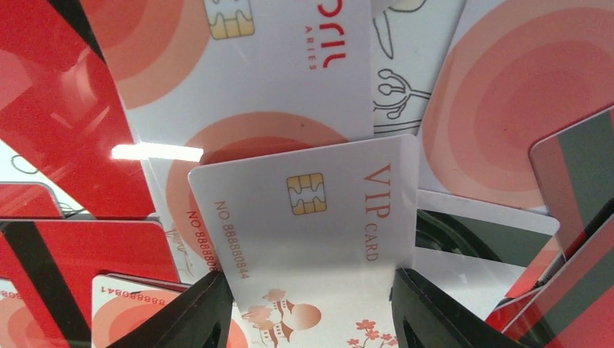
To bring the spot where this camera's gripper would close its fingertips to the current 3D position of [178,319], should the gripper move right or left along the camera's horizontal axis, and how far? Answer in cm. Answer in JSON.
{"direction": "left", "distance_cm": 2.9}

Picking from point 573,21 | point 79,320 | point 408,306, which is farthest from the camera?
point 79,320

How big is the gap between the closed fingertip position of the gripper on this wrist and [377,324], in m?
0.028

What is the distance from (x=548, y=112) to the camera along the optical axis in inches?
2.77

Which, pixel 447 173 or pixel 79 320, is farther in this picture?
pixel 79 320

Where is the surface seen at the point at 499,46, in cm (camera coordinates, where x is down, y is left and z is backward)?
(-2.7, -3.9, -6.4)

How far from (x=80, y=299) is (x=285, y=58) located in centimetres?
10.3

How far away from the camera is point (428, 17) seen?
0.201 feet

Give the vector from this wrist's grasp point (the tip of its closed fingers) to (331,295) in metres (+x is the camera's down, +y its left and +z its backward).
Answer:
(0.003, -0.005, -0.001)

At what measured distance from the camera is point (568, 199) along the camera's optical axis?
0.267 feet

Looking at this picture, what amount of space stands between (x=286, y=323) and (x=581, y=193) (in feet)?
0.305

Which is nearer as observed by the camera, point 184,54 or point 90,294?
point 184,54

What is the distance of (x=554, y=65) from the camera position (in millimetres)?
65

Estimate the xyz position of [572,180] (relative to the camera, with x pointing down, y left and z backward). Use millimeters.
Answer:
(1, -68, -79)

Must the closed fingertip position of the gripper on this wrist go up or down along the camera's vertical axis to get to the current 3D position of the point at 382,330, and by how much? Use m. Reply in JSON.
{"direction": "down", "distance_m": 0.018}

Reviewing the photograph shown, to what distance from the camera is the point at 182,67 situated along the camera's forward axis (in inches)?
2.57

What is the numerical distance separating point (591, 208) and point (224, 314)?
0.106 m

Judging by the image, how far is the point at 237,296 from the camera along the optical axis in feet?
0.311

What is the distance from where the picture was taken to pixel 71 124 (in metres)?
0.072

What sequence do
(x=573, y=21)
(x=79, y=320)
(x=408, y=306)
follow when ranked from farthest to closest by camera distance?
(x=79, y=320) > (x=408, y=306) > (x=573, y=21)

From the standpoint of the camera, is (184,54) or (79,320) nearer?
(184,54)

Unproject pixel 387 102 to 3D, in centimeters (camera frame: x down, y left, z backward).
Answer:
(-1.7, -1.8, -7.0)

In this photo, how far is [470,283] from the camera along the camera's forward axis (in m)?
0.097

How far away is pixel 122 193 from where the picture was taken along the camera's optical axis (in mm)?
81

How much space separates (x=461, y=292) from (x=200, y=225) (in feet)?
0.272

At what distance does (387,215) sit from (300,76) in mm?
42
